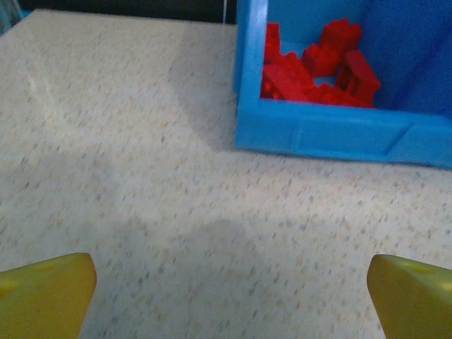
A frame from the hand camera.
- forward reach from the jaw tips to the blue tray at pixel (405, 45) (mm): 192
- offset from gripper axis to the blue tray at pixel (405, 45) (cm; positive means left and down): -15.0, -6.1
